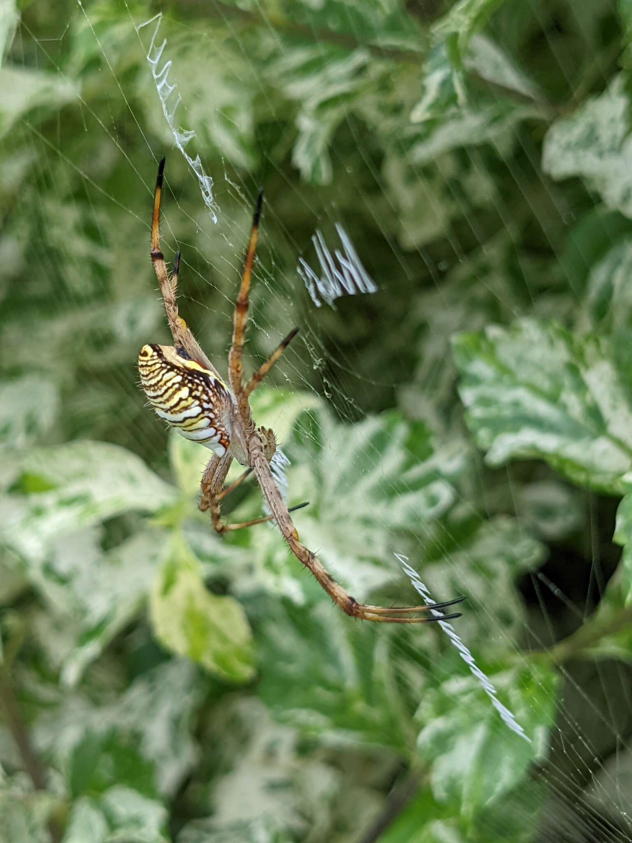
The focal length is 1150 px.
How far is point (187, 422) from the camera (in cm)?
13.1
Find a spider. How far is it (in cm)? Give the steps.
Pixel: (233, 418)
Edge pixels: (159, 165), (354, 617)
Size in pixels = √((354 - 159)² + (617 - 165)²) = 492 px
True size ≈ 5.8 cm
Depth = focal length · true size / size in pixels = 1150 · 5.8 / 492 = 13.6 cm
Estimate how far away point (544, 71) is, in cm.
16.0
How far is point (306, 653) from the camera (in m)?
0.157
